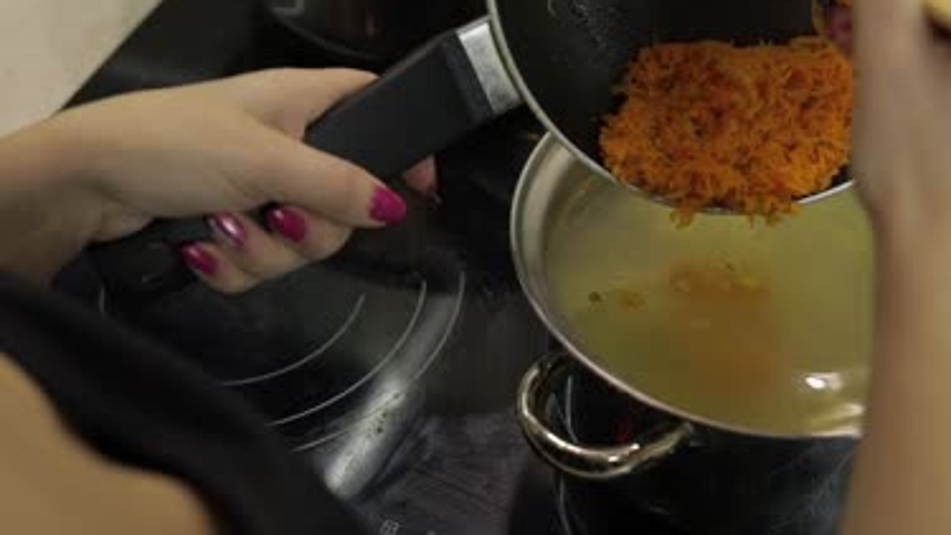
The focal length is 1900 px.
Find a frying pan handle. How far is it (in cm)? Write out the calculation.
Position in the image: (353, 135)
Endpoints: (105, 282), (495, 59)
Size in the image = sqrt((495 - 105)^2 + (282 - 59)^2) = 449 px
True size ≈ 19.2 cm
Depth = focal length * true size / size in the image = 1900 * 19.2 / 449 = 81.2 cm
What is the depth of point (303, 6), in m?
0.97
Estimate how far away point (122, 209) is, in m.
0.83
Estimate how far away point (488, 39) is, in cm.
79.9
